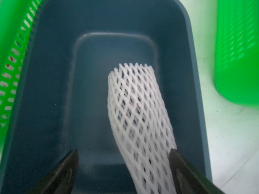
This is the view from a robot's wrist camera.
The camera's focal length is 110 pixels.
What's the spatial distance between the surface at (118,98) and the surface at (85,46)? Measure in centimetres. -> 10.5
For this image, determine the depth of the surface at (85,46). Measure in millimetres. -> 165
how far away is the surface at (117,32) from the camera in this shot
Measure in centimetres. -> 16.9
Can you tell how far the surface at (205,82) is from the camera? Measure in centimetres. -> 17.4
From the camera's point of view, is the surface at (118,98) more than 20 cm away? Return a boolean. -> False
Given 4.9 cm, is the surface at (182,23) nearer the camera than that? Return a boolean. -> False
